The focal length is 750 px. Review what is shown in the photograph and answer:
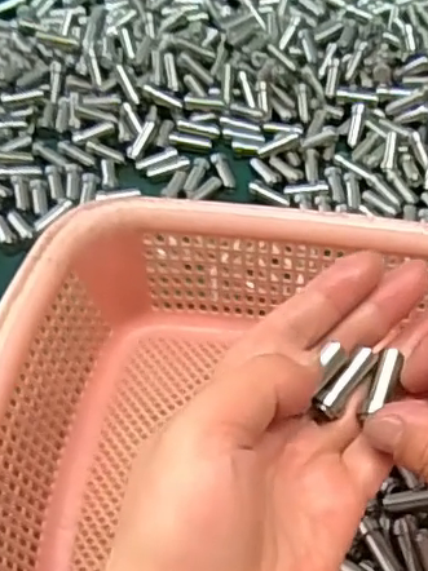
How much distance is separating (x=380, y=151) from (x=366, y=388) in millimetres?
254

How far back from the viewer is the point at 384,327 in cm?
25.2

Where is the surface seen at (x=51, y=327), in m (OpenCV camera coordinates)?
(-0.071, 0.019, 0.337)

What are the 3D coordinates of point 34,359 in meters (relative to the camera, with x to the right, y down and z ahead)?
(-0.076, 0.032, 0.326)

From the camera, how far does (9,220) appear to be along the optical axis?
1.491ft

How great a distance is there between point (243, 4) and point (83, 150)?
0.166 meters

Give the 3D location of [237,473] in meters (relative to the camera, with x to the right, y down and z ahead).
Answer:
(0.006, 0.051, 0.201)

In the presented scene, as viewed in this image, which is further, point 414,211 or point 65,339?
point 414,211

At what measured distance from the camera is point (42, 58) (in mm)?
520

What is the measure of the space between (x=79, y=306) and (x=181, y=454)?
166 millimetres

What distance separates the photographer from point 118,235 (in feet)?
1.152

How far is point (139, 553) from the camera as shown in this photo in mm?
196

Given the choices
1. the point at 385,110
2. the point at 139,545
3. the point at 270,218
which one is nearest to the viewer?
the point at 139,545

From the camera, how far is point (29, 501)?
0.322m

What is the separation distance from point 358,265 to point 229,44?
308mm

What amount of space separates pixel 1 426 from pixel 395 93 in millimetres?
325

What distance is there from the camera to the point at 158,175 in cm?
47.2

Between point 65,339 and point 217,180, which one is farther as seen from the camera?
point 217,180

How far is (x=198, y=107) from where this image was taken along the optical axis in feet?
1.632

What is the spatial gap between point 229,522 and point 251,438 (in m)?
0.027

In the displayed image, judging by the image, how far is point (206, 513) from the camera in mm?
196

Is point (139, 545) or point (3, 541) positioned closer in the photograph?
point (139, 545)

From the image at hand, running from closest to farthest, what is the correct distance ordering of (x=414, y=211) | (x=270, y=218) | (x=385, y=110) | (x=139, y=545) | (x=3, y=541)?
(x=139, y=545), (x=3, y=541), (x=270, y=218), (x=414, y=211), (x=385, y=110)
